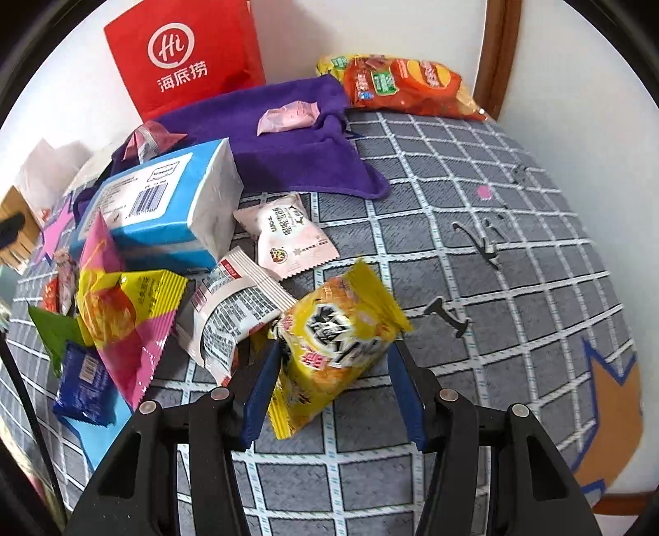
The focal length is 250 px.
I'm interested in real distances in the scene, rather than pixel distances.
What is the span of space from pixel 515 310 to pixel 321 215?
0.511ft

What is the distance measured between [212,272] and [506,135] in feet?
1.336

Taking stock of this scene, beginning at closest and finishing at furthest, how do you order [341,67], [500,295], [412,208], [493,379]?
[493,379]
[500,295]
[412,208]
[341,67]

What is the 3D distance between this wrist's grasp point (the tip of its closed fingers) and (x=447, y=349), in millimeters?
63

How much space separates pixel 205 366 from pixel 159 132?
1.005ft

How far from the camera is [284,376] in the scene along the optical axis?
0.103m

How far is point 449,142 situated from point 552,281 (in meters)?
0.189

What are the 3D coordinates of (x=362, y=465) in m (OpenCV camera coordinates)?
(0.014, 0.093, 0.103)

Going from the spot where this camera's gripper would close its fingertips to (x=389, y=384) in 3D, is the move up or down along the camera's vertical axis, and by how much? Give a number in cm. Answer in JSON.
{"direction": "down", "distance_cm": 1.8}

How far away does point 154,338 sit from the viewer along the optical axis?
4.67 inches

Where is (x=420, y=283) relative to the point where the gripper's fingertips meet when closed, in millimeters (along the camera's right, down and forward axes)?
(53, -35, 25)

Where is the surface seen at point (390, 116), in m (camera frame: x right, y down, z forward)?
(0.070, -0.204, 0.264)

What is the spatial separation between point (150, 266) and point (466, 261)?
230mm

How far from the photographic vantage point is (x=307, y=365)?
96 mm

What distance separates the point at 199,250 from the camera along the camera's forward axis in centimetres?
14.2

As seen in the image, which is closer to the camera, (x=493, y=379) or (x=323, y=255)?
(x=493, y=379)

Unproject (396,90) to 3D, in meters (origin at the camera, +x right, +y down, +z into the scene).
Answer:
(0.078, -0.240, 0.248)

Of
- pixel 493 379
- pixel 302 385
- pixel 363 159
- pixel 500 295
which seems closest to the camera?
pixel 302 385

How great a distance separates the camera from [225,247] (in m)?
0.170

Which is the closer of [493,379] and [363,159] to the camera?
[493,379]

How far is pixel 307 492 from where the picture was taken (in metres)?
0.097

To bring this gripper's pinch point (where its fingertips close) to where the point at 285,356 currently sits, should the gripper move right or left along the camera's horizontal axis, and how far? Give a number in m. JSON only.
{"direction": "left", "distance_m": 0.022}

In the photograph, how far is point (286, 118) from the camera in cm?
24.8

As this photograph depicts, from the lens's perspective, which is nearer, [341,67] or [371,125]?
[371,125]

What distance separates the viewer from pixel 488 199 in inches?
7.50

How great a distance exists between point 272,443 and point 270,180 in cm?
19.1

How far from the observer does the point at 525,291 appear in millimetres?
144
